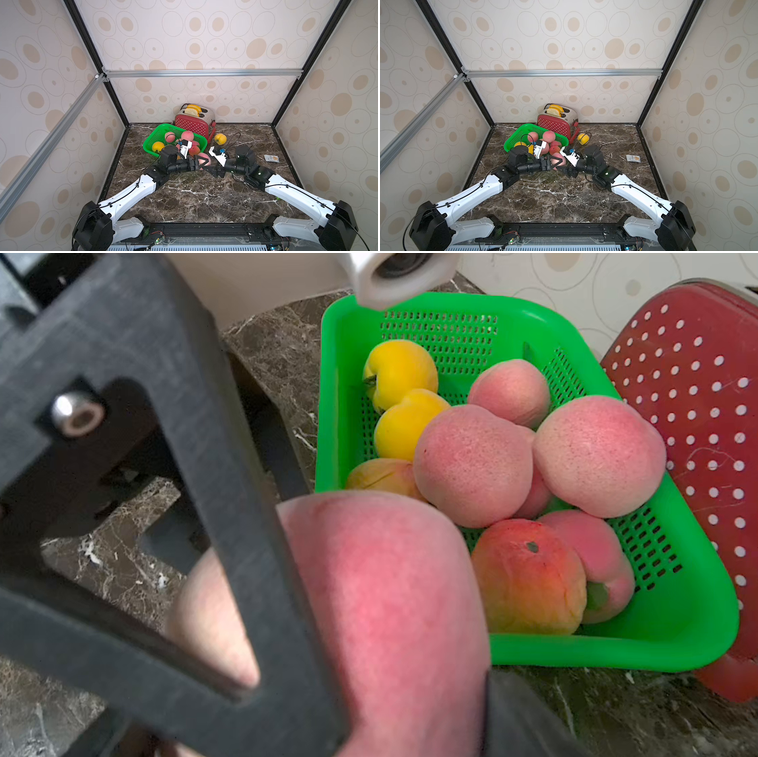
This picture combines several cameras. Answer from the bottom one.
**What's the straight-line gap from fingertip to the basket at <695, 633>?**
roughly 11.1in

